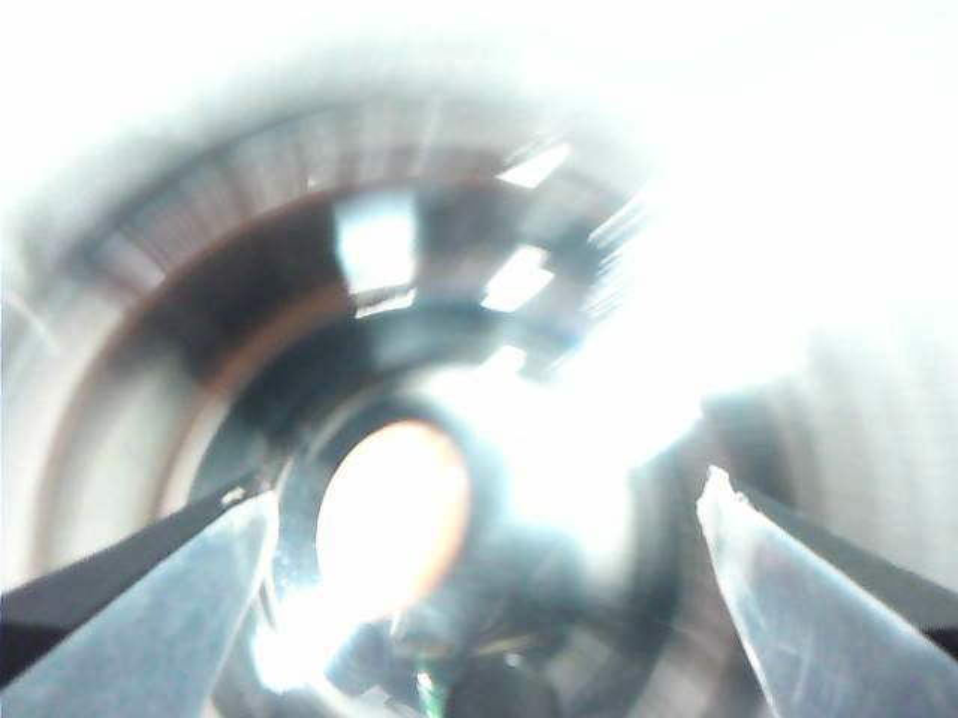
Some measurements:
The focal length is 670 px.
The alignment correction needed for the egg at column 392, row 516 in the tool frame is 3.8 centimeters to the left and 8.0 centimeters down.
The remaining forward travel before the fingers are even with the egg at column 392, row 516 is 10.6 centimeters.
